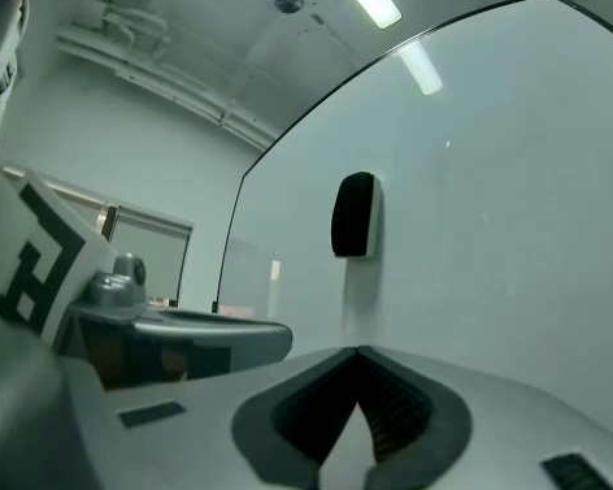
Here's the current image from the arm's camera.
**Question:** Which has the larger distance to the camera, pixel (477,283) or the eraser at pixel (355,216)?
1. pixel (477,283) 2. the eraser at pixel (355,216)
**Answer:** 2

**Question:** How far into the scene is pixel (237,364), counting from the camera?
1. 9.5 centimetres 2. 16.6 centimetres
**Answer:** 1

**Question:** What's the depth of pixel (433,260) in this frame?
1. 16.5 centimetres 2. 35.6 centimetres
**Answer:** 1

